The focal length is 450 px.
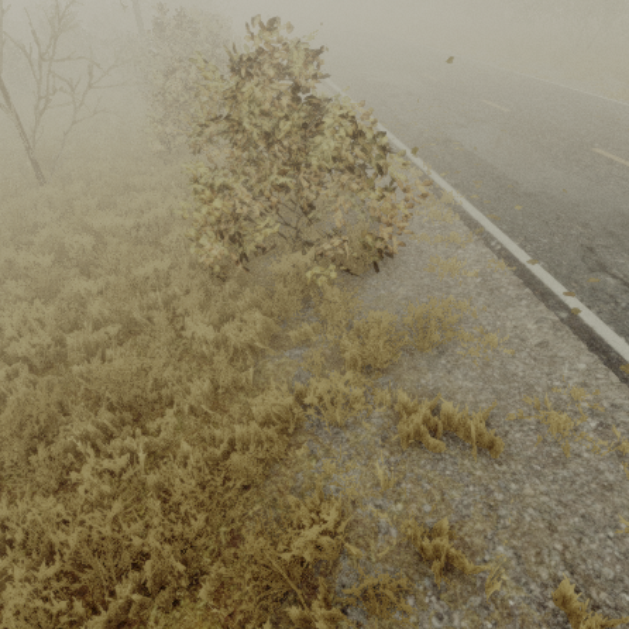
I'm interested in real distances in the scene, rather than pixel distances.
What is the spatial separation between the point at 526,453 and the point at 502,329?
5.76 ft

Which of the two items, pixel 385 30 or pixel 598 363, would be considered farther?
pixel 385 30

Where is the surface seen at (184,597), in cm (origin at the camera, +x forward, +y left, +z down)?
(364, 101, 214)

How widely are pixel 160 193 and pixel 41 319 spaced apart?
3674 millimetres

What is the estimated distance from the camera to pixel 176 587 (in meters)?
3.61

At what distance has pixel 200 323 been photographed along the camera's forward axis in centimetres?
551

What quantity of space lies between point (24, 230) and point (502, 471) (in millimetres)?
8841

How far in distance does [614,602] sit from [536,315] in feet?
10.4

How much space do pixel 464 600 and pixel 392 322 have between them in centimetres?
305

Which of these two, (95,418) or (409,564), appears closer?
(409,564)

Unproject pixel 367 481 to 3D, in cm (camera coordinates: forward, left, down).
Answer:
(418, -45, 144)

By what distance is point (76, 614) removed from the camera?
134 inches

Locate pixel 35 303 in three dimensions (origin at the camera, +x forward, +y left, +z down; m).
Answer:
(5.52, 3.55, -0.15)

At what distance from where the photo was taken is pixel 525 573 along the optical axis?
3.61 meters

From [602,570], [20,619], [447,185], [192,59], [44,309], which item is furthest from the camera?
[447,185]

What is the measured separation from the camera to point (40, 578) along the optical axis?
3.35 metres

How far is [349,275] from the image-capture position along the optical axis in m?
6.72

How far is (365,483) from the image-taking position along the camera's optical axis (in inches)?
164

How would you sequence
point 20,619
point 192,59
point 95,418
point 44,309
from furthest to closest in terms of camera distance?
point 44,309 → point 192,59 → point 95,418 → point 20,619

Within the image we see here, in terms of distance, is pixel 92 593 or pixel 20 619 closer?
pixel 20 619

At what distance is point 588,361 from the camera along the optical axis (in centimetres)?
520

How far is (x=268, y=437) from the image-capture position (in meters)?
4.35

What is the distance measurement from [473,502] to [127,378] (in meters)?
3.49
